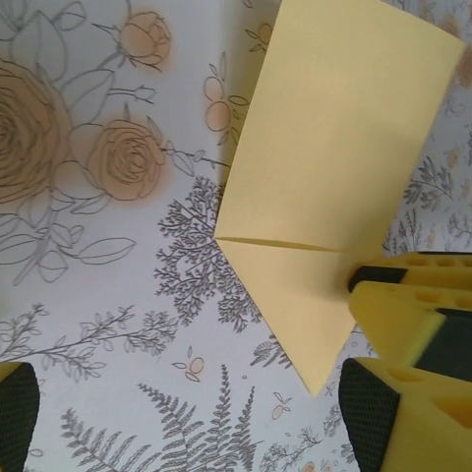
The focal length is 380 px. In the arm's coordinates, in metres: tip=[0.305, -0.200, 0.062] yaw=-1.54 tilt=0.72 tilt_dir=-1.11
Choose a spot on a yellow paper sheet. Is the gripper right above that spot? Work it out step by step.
Yellow paper sheet: at (357, 73)
Spot straight below the gripper: (99, 319)
Gap right in the picture ≈ 0.106 m
Gap up in the picture ≈ 0.088 m
Picture right, in the arm's axes = (cos(yaw), sin(yaw)) = (cos(-1.54), sin(-1.54)) = (0.031, -1.000)
Picture up, in the arm's axes = (-sin(yaw), cos(yaw)) = (1.000, 0.031)
Move = gap right * picture right + gap up * picture up = 0.106 * (0.031, -1.000) + 0.088 * (1.000, 0.031) = (0.091, -0.103) m
New position = tip + move = (0.305, -0.200) + (0.091, -0.103) = (0.396, -0.303) m
Distance to move = sqrt(0.091^2 + (-0.103)^2) = 0.137 m
Lined up (within 0.02 m)? 0.137 >= 0.02, so no
